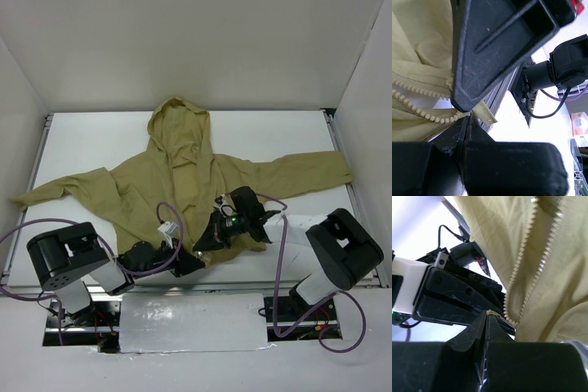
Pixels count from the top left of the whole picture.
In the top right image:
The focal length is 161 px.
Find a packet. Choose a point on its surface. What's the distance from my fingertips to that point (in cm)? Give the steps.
Where the fingertips would meet: at (468, 117), depth ~ 14.9 cm
Packet: at (581, 128), depth ~ 73.0 cm
Ahead = object depth - fingertip depth = 73.0 - 14.9 = 58.1 cm
Right of the fingertips ~ 49.5 cm
Down from the fingertips ~ 11.9 cm
Total distance = sqrt(ahead**2 + right**2 + down**2) = sqrt(58.1**2 + 49.5**2 + 11.9**2) = 77.2 cm
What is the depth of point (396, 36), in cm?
14.8
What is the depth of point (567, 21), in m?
0.096
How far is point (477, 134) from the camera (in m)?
0.093
